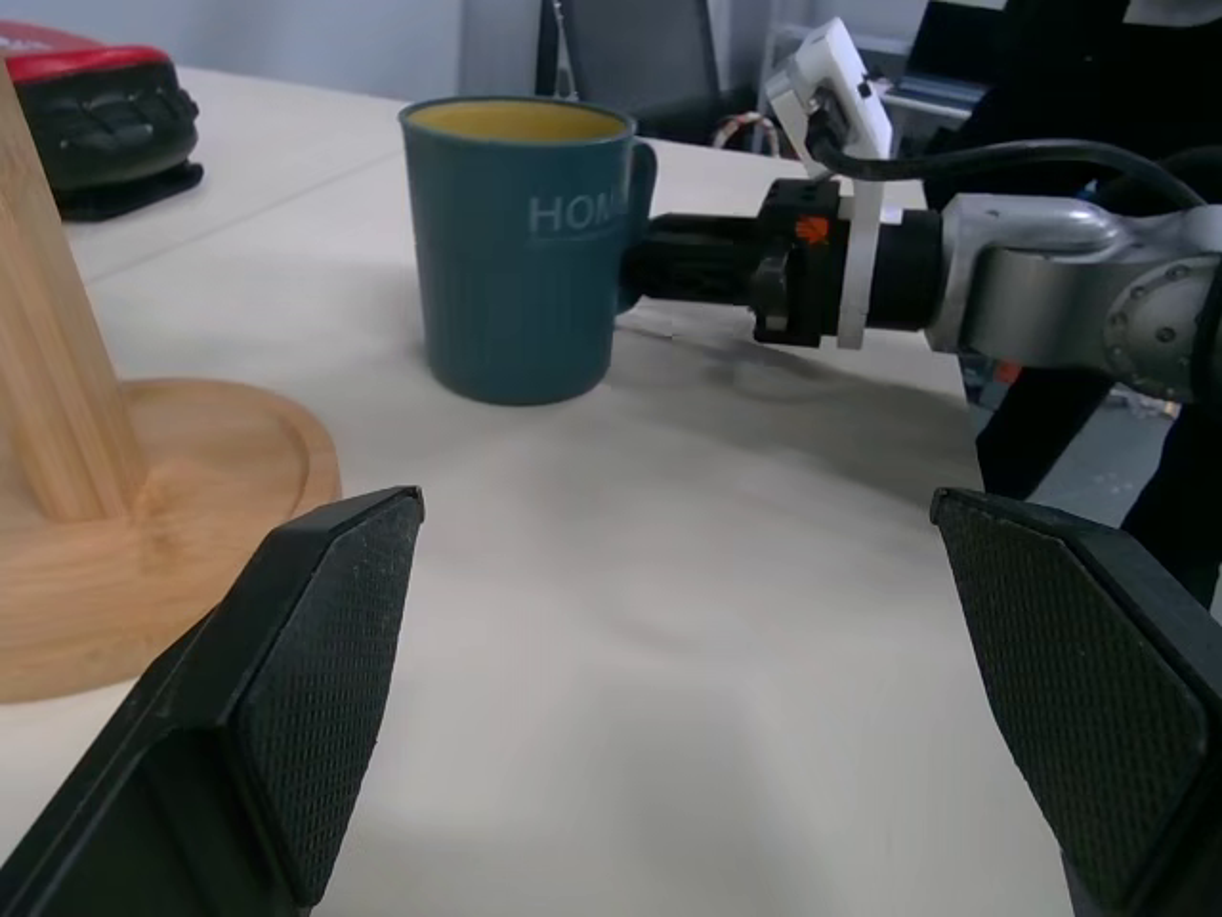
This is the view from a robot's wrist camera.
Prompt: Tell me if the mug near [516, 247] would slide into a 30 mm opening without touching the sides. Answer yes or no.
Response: no

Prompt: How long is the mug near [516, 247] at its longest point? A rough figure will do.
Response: ~12 cm

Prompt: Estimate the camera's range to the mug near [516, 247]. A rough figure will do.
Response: ~24 cm

